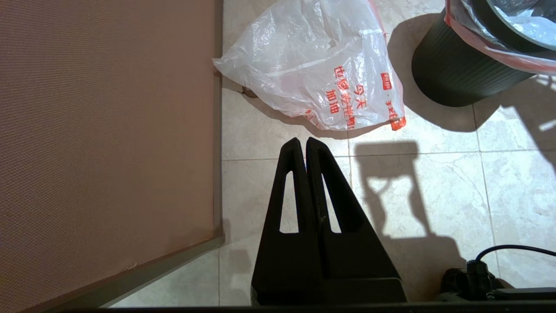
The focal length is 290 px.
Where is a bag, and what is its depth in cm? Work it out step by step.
Location: (306, 57)
Edge pixels: (214, 65), (391, 65)
Span in pixels = 391 - 214 = 177 px
Actual span ≈ 37.9 cm
Depth = focal length · actual span / span in pixels = 290 · 37.9 / 177 = 62.1 cm
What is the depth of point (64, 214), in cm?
25.2
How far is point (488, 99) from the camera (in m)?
0.681
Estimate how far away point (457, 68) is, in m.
0.548
